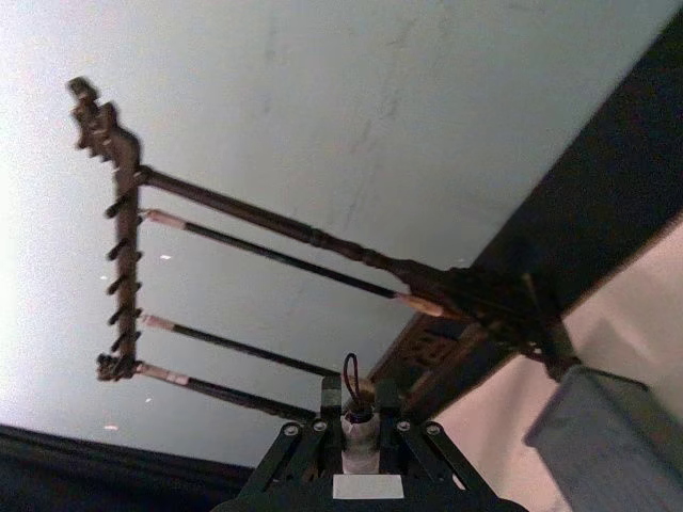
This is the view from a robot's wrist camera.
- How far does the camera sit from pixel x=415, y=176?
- About 43.4 centimetres.
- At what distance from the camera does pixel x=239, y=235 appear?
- About 50.9 centimetres.
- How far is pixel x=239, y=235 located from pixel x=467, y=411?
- About 31.9 centimetres.
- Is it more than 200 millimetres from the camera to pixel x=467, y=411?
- Yes.
